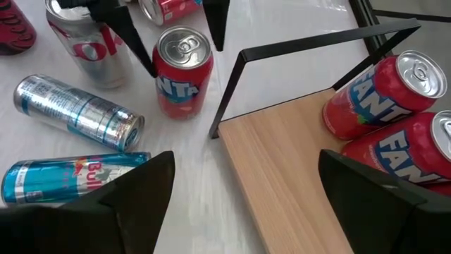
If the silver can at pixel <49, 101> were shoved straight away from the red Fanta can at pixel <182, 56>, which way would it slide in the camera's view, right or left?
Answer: left
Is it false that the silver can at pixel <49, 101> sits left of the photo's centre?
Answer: no
